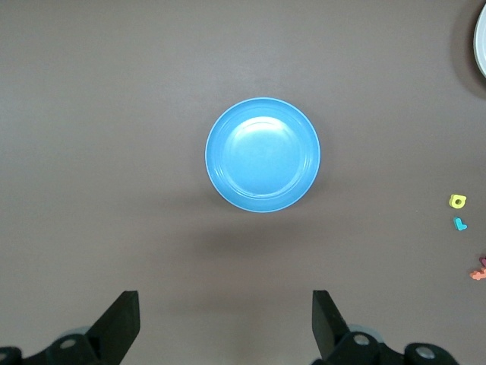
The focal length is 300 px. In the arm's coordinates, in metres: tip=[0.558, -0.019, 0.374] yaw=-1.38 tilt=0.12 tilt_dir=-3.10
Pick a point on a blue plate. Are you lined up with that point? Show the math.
Blue plate: pixel (262, 146)
Spot straight below the gripper: (243, 176)
Offset right in the image ≈ 0.035 m
Offset up in the image ≈ 0.052 m
Image right, in the arm's axes = (cos(yaw), sin(yaw)) = (cos(-1.38), sin(-1.38)) = (0.190, -0.982)
Image up, in the arm's axes = (-sin(yaw), cos(yaw)) = (0.982, 0.190)
Move = offset right * image right + offset up * image up = 0.035 * (0.190, -0.982) + 0.052 * (0.982, 0.190) = (0.058, -0.024) m
Goal = tip + move = (0.558, -0.019) + (0.058, -0.024) = (0.616, -0.043) m
Length of the move = sqrt(0.058^2 + (-0.024)^2) = 0.063 m
Lined up (within 0.02 m)? 0.063 >= 0.02, so no
